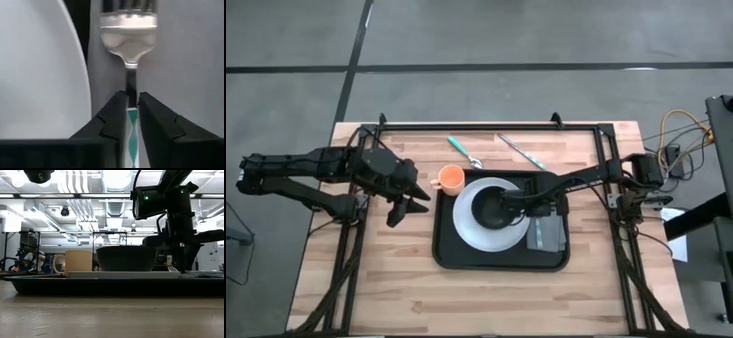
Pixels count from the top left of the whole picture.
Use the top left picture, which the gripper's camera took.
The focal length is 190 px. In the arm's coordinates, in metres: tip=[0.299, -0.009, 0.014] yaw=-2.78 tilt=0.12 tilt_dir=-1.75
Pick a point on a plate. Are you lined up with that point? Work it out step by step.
Plate: at (9, 53)
Where the gripper would land: (131, 90)
Offset right in the image ≈ -0.078 m
Offset up in the image ≈ 0.026 m
Image right, in the arm's axes = (cos(yaw), sin(yaw)) = (cos(-2.78), sin(-2.78)) = (-0.935, -0.354)
Image up, in the arm's axes = (-sin(yaw), cos(yaw)) = (0.354, -0.935)
Move = offset right × image right + offset up × image up = -0.078 × (-0.935, -0.354) + 0.026 × (0.354, -0.935) = (0.082, 0.003) m
Goal = tip + move = (0.299, -0.009) + (0.082, 0.003) = (0.381, -0.006) m
Distance to move = √(0.082² + 0.003²) = 0.082 m
Lined up (within 0.02 m)? 0.082 ≥ 0.02, so no
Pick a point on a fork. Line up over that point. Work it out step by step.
Fork: at (129, 31)
Where the gripper would land: (131, 90)
Offset right in the image ≈ -0.004 m
Offset up in the image ≈ 0.040 m
Image right, in the arm's axes = (cos(yaw), sin(yaw)) = (cos(-2.78), sin(-2.78)) = (-0.935, -0.354)
Image up, in the arm's axes = (-sin(yaw), cos(yaw)) = (0.354, -0.935)
Move = offset right × image right + offset up × image up = -0.004 × (-0.935, -0.354) + 0.040 × (0.354, -0.935) = (0.018, -0.036) m
Goal = tip + move = (0.299, -0.009) + (0.018, -0.036) = (0.317, -0.045) m
Distance to move = √(0.018² + (-0.036)²) = 0.040 m
Lined up to begin with (within 0.02 m)? 0.040 ≥ 0.02, so no
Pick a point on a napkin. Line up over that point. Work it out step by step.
Napkin: at (204, 42)
Where the gripper would land: (131, 90)
Offset right in the image ≈ 0.047 m
Offset up in the image ≈ 0.032 m
Image right, in the arm's axes = (cos(yaw), sin(yaw)) = (cos(-2.78), sin(-2.78)) = (-0.935, -0.354)
Image up, in the arm's axes = (-sin(yaw), cos(yaw)) = (0.354, -0.935)
Move = offset right × image right + offset up × image up = 0.047 × (-0.935, -0.354) + 0.032 × (0.354, -0.935) = (-0.033, -0.047) m
Goal = tip + move = (0.299, -0.009) + (-0.033, -0.047) = (0.266, -0.056) m
Distance to move = √((-0.033)² + (-0.047)²) = 0.057 m
Lined up to begin with (within 0.02 m)? 0.057 ≥ 0.02, so no
